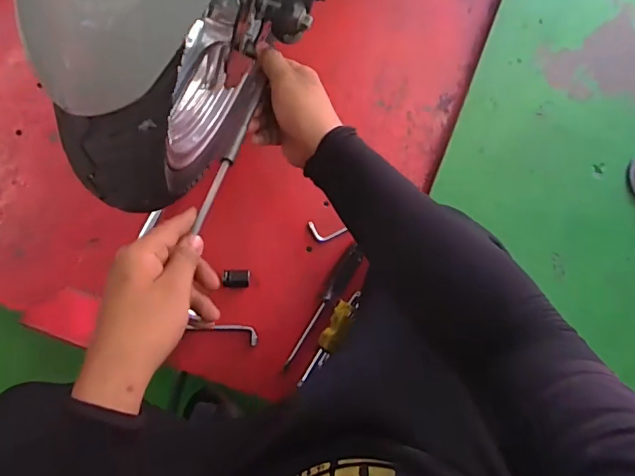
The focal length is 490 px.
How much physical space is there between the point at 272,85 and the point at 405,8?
0.418 m

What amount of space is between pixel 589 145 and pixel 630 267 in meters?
0.262

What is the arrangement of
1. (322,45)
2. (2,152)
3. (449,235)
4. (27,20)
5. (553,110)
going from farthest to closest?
(553,110), (322,45), (2,152), (449,235), (27,20)

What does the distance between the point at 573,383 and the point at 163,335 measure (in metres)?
0.278

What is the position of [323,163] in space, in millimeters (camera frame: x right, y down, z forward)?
(5, -70, 469)

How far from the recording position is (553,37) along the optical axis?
997 millimetres

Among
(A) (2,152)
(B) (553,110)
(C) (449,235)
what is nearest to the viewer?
(C) (449,235)

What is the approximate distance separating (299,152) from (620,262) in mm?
853

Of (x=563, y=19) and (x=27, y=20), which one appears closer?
(x=27, y=20)

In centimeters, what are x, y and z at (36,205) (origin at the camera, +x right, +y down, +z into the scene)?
(-39.7, -4.6, 68.0)

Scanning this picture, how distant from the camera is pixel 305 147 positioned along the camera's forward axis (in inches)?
18.57

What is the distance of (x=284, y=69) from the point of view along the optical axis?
18.82 inches

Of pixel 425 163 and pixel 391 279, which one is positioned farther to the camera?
pixel 425 163

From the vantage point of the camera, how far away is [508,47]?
3.200 ft

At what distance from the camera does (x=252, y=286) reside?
2.347 ft

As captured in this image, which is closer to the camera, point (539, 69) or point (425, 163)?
point (425, 163)

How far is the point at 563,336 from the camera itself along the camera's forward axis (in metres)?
0.371

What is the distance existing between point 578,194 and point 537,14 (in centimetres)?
36.2

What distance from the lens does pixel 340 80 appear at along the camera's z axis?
78.9cm

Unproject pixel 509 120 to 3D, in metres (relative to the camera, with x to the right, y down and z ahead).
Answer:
(0.372, -0.229, 0.979)

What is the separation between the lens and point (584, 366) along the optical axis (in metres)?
0.344

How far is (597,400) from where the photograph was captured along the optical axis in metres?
0.313

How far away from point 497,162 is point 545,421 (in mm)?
724
